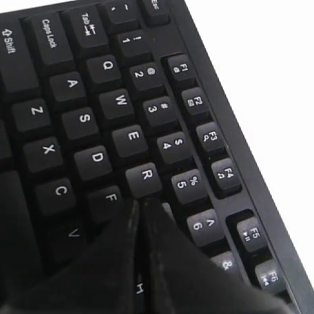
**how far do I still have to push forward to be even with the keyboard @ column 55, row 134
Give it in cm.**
4.0 centimetres.

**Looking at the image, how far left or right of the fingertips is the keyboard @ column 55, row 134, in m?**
0.037 metres left.

